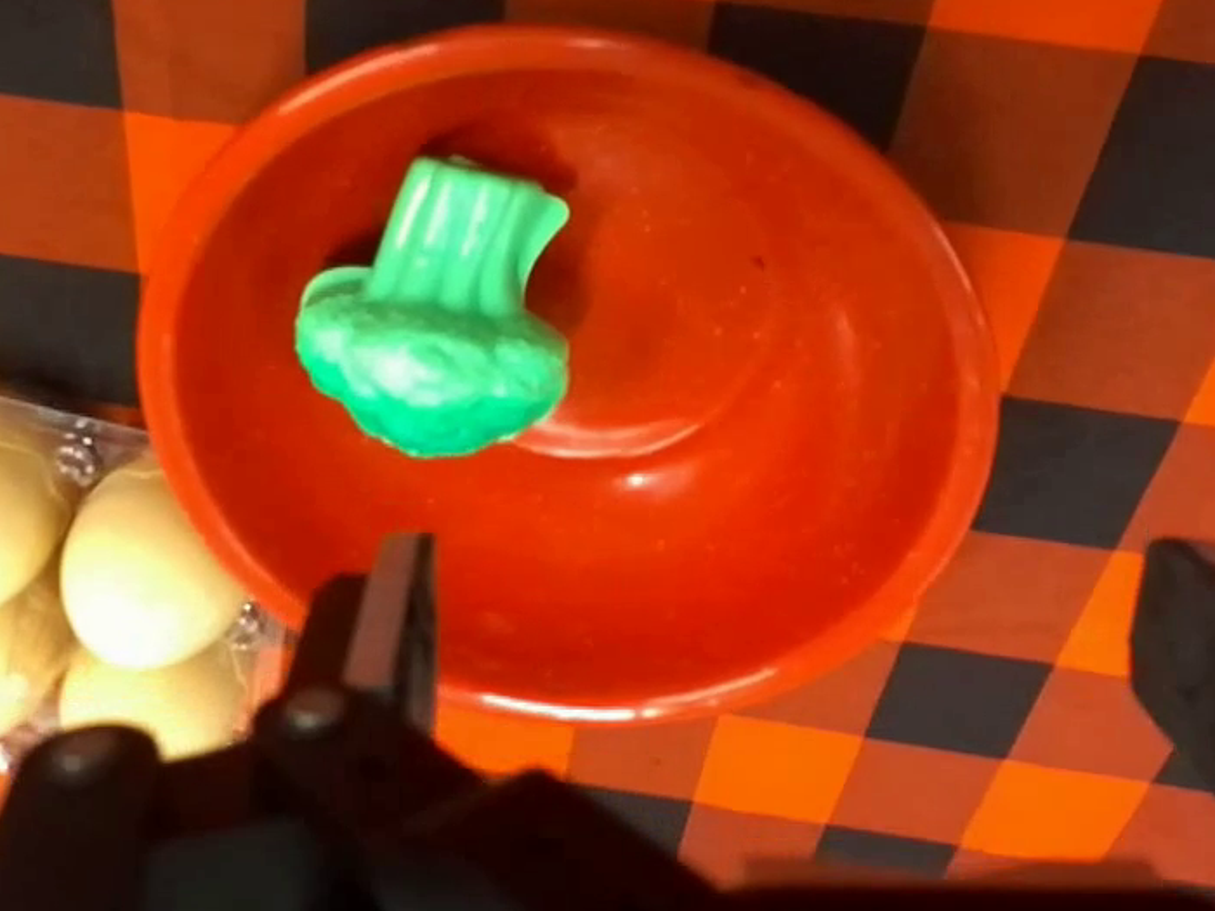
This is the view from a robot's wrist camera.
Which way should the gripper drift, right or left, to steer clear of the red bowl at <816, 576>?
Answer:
left
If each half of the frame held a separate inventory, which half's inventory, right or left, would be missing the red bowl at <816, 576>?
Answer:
left
